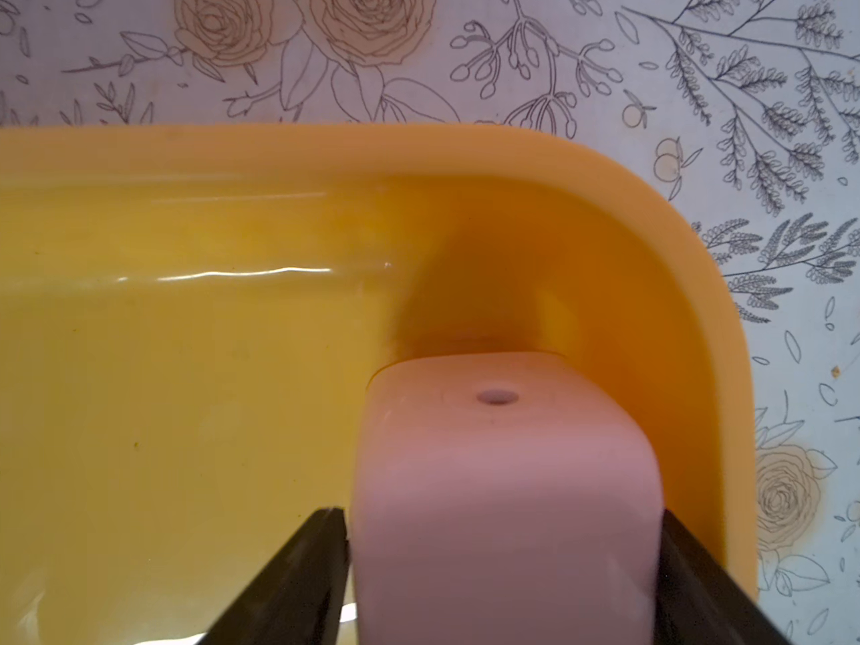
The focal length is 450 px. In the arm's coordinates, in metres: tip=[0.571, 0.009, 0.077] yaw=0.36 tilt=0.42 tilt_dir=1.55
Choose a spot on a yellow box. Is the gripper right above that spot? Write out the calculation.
Yellow box: pixel (267, 146)
Where the gripper would land: (488, 541)
Error right in the image ≈ -0.038 m
Error up in the image ≈ 0.072 m
Image right, in the arm's axes = (cos(yaw), sin(yaw)) = (cos(0.36), sin(0.36)) = (0.936, 0.352)
Image up, in the arm's axes = (-sin(yaw), cos(yaw)) = (-0.352, 0.936)
Move = error right × image right + error up × image up = -0.038 × (0.936, 0.352) + 0.072 × (-0.352, 0.936) = (-0.061, 0.054) m
New position = tip + move = (0.571, 0.009) + (-0.061, 0.054) = (0.510, 0.063) m
Length of the move = √((-0.061)² + 0.054²) = 0.081 m
Lined up (within 0.02 m)? 0.081 ≥ 0.02, so no
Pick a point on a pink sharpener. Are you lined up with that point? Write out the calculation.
Pink sharpener: pixel (504, 447)
Where the gripper would land: (488, 541)
Error right in the image ≈ -0.001 m
Error up in the image ≈ 0.028 m
Image right, in the arm's axes = (cos(yaw), sin(yaw)) = (cos(0.36), sin(0.36)) = (0.936, 0.352)
Image up, in the arm's axes = (-sin(yaw), cos(yaw)) = (-0.352, 0.936)
Move = error right × image right + error up × image up = -0.001 × (0.936, 0.352) + 0.028 × (-0.352, 0.936) = (-0.011, 0.026) m
New position = tip + move = (0.571, 0.009) + (-0.011, 0.026) = (0.560, 0.035) m
Length of the move = √((-0.011)² + 0.026²) = 0.028 m
Lined up (within 0.02 m)? 0.028 ≥ 0.02, so no
